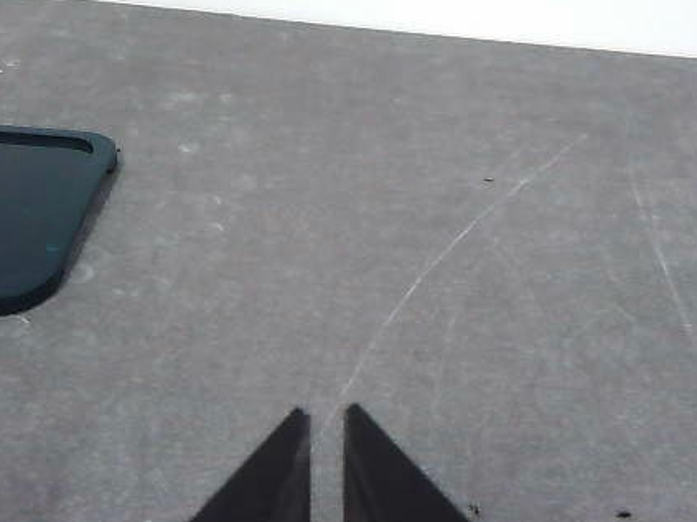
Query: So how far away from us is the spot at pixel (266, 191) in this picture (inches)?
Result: About 16.3 in
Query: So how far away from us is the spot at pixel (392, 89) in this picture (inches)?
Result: About 22.5 in
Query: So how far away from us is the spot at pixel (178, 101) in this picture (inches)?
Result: About 19.7 in
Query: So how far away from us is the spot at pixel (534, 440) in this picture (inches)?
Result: About 11.2 in
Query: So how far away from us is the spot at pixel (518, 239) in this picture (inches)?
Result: About 15.9 in
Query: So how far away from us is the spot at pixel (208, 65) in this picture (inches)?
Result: About 22.2 in
